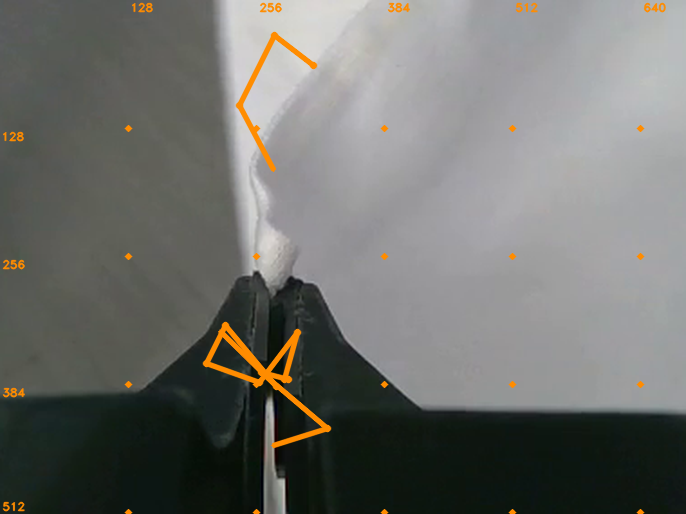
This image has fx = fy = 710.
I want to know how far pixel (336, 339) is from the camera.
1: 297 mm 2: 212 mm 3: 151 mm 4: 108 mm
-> 4: 108 mm
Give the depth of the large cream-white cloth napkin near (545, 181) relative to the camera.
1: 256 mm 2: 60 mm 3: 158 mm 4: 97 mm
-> 1: 256 mm
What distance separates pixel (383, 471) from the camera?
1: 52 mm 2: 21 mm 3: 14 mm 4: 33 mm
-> 4: 33 mm
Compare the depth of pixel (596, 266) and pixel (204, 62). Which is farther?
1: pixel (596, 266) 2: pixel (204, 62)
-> 2: pixel (204, 62)
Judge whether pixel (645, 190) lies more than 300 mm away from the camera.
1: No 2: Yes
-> 1: No
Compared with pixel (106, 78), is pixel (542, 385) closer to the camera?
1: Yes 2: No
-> 1: Yes
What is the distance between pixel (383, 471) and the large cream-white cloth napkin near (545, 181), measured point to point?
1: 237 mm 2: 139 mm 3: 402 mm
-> 1: 237 mm
